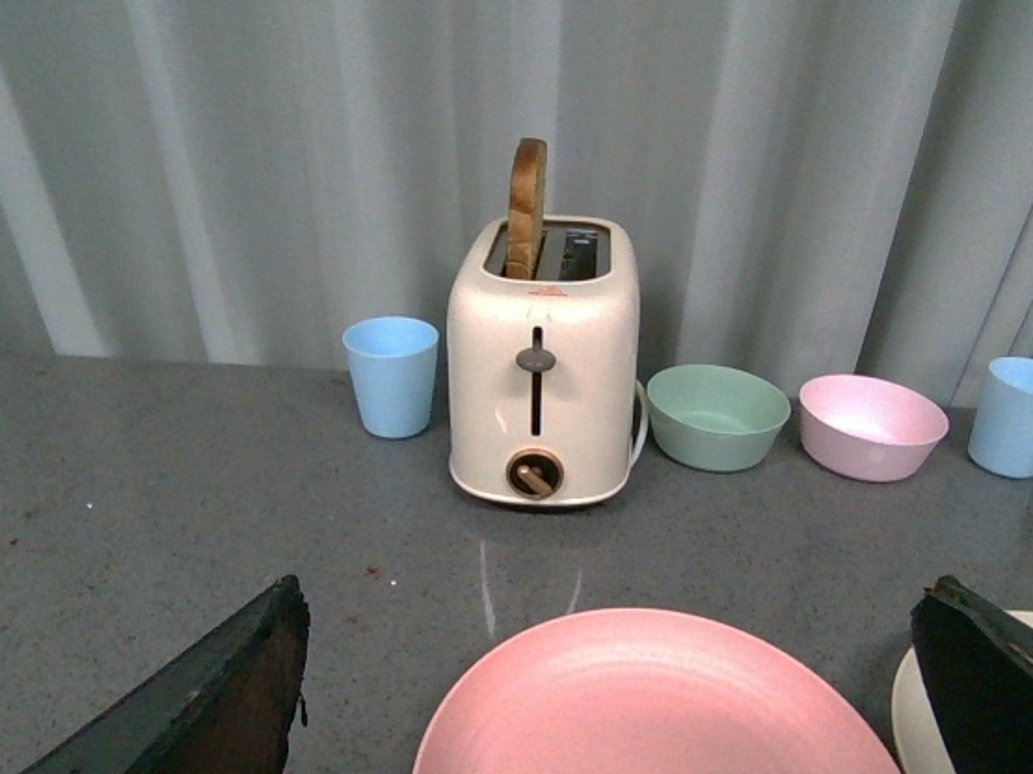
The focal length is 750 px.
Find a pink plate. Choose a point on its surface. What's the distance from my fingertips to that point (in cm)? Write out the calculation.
Where the fingertips would meet: pixel (607, 605), depth ~ 10.2 cm
Pink plate: pixel (667, 752), depth ~ 38.5 cm
Forward = object depth - fingertip depth = 38.5 - 10.2 = 28.3 cm
Right of the fingertips ~ 5.6 cm
Down from the fingertips ~ 13.7 cm
Total distance = sqrt(forward**2 + right**2 + down**2) = sqrt(28.3**2 + 5.6**2 + 13.7**2) = 31.9 cm
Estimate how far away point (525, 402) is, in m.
0.49
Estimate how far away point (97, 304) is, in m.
0.72
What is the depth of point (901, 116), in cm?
57.6
